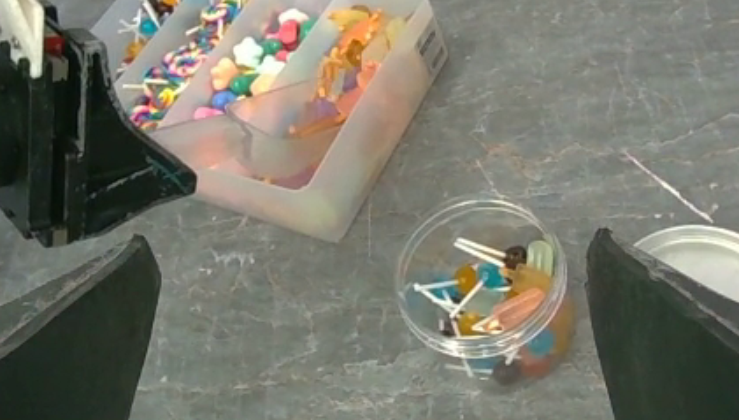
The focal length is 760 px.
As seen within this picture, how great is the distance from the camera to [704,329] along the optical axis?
96mm

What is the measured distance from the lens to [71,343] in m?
0.109

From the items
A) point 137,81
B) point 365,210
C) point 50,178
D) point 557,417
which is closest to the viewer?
point 50,178

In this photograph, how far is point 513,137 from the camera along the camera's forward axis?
47.6 cm

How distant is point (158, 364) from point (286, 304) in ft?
0.289

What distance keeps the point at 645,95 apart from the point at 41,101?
339 millimetres

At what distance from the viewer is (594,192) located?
43.3cm

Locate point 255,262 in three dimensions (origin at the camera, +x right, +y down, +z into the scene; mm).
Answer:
(-73, 33, 491)

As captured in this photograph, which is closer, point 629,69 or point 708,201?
point 708,201

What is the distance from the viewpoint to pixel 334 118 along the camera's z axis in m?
0.508

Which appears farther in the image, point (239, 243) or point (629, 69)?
point (239, 243)

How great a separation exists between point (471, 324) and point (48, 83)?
0.228 m

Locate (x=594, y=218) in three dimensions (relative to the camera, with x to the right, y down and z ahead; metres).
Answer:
(0.126, 0.005, 0.425)

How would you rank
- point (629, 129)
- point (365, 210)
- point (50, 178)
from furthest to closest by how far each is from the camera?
point (365, 210) → point (629, 129) → point (50, 178)

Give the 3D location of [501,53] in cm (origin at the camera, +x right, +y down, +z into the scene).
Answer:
(9.2, -10.9, 52.1)

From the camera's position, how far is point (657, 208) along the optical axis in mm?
415

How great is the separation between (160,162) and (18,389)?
12.13 inches

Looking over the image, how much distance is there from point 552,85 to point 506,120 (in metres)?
0.039

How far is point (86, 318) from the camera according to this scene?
0.114m

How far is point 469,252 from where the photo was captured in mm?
412

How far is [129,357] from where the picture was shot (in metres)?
0.134

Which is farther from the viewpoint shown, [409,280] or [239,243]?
[239,243]

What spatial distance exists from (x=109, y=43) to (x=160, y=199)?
283mm
